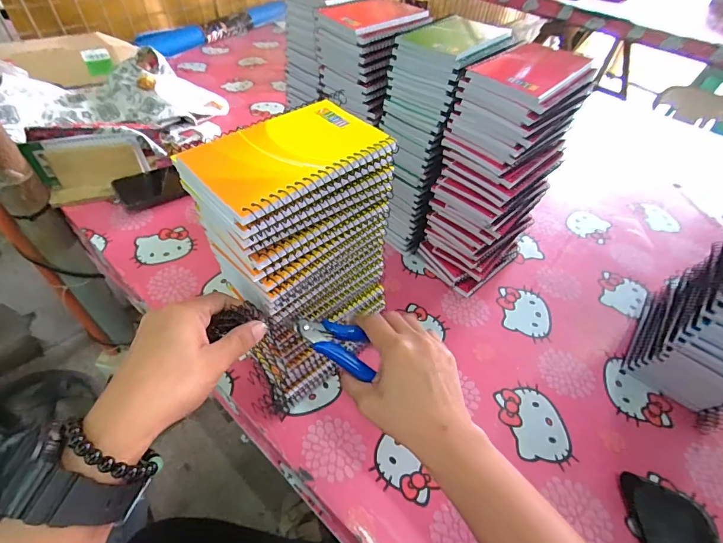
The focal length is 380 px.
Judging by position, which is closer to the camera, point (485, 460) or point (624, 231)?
point (485, 460)

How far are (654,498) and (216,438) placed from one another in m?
1.132

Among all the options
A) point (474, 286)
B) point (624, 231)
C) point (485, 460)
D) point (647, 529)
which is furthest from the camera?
point (624, 231)

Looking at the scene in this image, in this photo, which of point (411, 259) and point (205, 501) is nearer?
point (411, 259)

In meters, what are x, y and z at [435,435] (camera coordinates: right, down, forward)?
(0.051, 0.114, 0.264)

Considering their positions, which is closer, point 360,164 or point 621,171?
point 360,164

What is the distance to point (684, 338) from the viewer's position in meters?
0.401

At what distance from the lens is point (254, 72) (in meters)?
1.022

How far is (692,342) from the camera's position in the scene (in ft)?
1.293

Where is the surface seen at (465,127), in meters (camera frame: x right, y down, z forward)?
(0.113, -0.157, 0.414)

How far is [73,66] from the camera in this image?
79.5 cm

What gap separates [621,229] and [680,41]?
1493mm

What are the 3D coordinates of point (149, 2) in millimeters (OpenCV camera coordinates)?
(-602, -763, 1075)

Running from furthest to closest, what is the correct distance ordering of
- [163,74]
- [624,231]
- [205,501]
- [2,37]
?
[205,501]
[2,37]
[163,74]
[624,231]

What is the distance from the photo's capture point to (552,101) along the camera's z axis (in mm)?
366

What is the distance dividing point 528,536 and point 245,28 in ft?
4.591

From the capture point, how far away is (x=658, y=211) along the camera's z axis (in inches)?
28.00

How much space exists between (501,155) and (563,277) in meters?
0.275

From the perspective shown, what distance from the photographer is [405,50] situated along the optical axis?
0.427 metres

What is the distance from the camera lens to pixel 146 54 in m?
0.803

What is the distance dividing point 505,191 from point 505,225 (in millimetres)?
70

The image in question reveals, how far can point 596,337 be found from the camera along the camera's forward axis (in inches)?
20.22

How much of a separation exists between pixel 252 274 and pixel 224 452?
1099 mm
